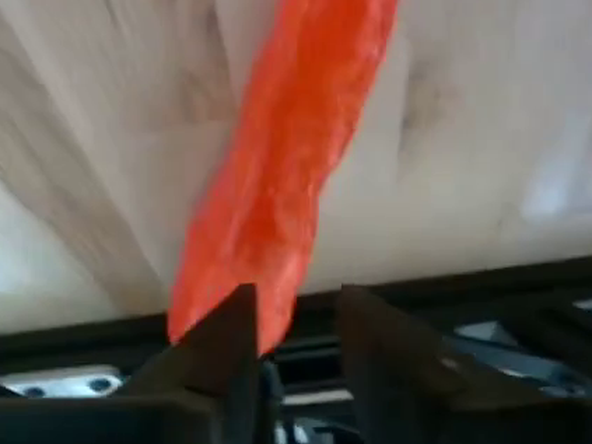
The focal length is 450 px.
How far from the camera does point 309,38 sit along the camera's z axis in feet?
0.312

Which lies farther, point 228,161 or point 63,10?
point 228,161

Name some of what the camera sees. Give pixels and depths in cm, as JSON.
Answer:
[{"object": "orange carrot", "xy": [294, 140], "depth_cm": 10.5}]

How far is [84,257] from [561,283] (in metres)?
0.193

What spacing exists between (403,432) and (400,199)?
96 millimetres

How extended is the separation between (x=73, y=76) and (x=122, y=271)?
0.084 metres

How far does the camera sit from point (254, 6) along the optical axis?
0.099 metres

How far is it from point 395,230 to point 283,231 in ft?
0.224

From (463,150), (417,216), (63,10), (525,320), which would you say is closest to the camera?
(63,10)

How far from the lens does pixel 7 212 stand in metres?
0.135

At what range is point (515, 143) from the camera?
0.143 metres

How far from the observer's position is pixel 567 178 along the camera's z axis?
159 mm

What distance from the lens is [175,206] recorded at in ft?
0.472

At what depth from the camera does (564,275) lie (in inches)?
7.86

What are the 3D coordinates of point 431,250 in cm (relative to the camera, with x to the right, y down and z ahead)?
(5.3, 1.1, 18.3)

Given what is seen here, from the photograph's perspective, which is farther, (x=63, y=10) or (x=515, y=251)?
(x=515, y=251)

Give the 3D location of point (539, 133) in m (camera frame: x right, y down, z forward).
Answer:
(0.072, -0.026, 0.141)

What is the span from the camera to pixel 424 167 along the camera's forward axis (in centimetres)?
14.6
